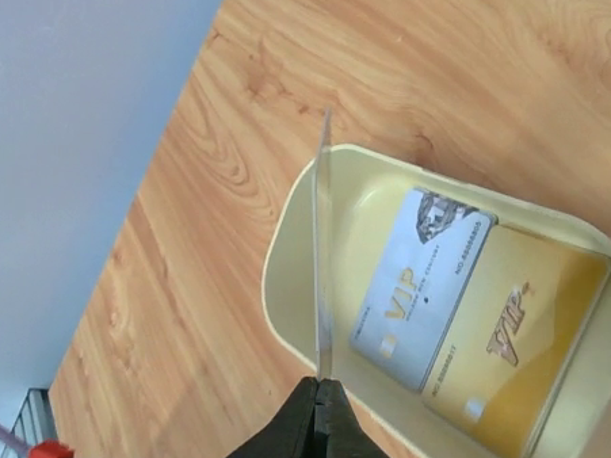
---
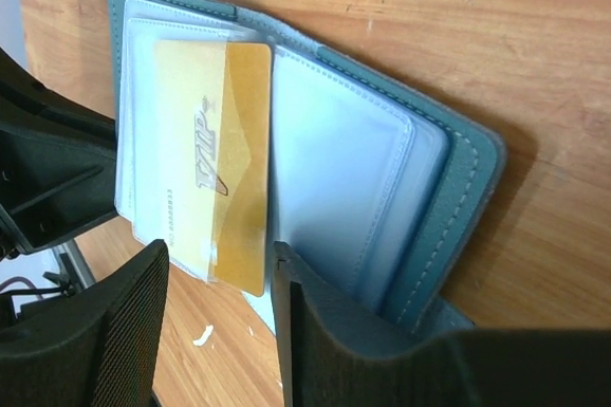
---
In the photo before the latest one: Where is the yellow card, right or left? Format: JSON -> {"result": "right"}
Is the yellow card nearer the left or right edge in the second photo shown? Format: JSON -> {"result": "left"}
